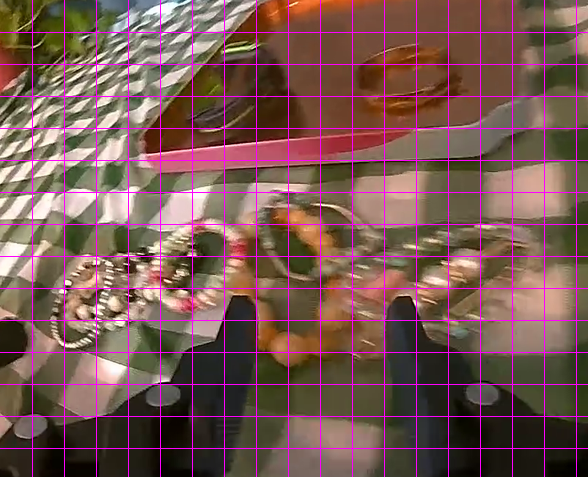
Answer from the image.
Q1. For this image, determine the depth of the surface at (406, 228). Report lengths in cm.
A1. 17.7 cm

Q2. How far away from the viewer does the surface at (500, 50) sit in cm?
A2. 24.1 cm

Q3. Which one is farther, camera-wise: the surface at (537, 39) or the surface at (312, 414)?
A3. the surface at (537, 39)

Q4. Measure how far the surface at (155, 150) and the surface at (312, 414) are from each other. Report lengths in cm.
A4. 22.4 cm

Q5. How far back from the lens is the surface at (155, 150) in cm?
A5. 30.1 cm

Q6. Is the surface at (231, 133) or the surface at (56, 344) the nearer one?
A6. the surface at (56, 344)

